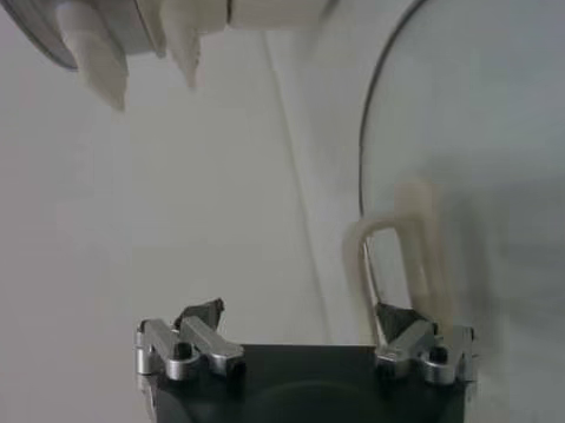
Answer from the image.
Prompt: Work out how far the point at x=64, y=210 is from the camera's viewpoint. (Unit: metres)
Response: 0.556 metres

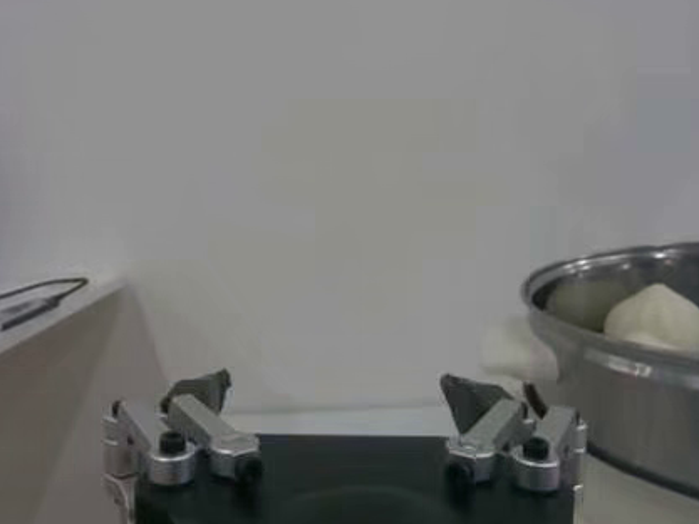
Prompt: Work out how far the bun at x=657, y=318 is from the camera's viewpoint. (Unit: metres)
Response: 0.434 metres

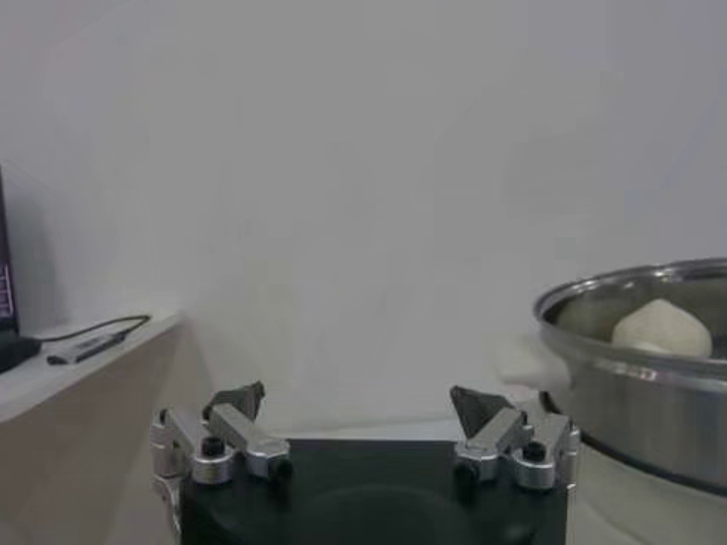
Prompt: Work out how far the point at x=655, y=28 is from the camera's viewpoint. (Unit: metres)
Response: 0.625 metres

